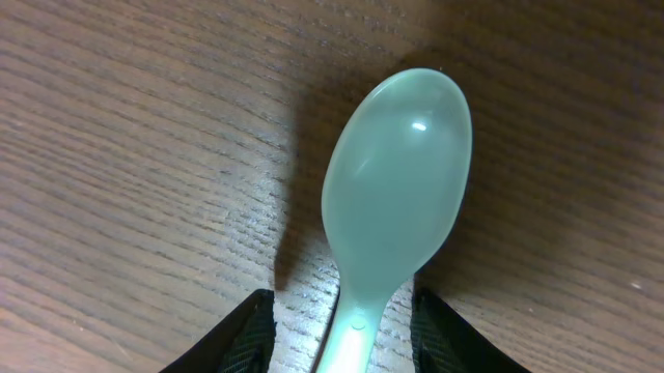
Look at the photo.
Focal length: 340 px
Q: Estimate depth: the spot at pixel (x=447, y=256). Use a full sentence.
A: The camera is separated from the spot at pixel (x=447, y=256) by 0.093 m.
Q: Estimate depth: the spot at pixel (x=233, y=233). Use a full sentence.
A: The camera is separated from the spot at pixel (x=233, y=233) by 0.099 m.
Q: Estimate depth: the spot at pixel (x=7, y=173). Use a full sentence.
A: The camera is separated from the spot at pixel (x=7, y=173) by 0.102 m.
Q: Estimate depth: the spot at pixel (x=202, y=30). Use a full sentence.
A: The camera is separated from the spot at pixel (x=202, y=30) by 0.083 m.
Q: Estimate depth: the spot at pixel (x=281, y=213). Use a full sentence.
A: The camera is separated from the spot at pixel (x=281, y=213) by 0.095 m.
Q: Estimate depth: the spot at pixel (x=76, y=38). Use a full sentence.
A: The camera is separated from the spot at pixel (x=76, y=38) by 0.087 m.
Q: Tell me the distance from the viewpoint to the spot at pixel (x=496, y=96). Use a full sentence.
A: The distance from the camera to the spot at pixel (x=496, y=96) is 0.080 m.
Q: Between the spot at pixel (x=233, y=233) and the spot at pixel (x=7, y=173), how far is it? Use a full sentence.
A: Taking depth into account, the spot at pixel (x=7, y=173) and the spot at pixel (x=233, y=233) are 0.073 m apart.
